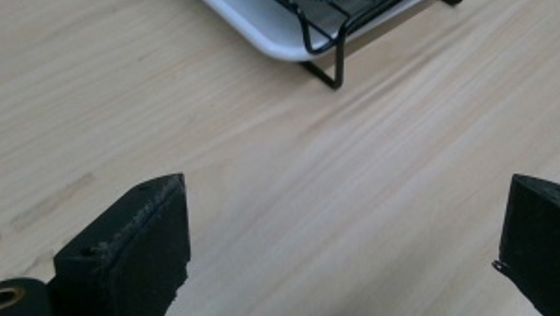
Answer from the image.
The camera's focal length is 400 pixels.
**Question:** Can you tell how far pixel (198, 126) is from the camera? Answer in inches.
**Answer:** Roughly 8.2 in.

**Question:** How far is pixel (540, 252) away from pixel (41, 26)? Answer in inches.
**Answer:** Around 11.4 in.

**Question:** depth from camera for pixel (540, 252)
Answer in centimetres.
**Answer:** It's roughly 8.0 cm from the lens.

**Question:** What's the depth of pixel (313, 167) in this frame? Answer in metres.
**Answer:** About 0.192 m.

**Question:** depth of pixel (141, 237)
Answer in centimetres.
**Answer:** 7.5 cm from the camera.

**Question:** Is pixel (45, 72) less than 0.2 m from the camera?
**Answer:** No

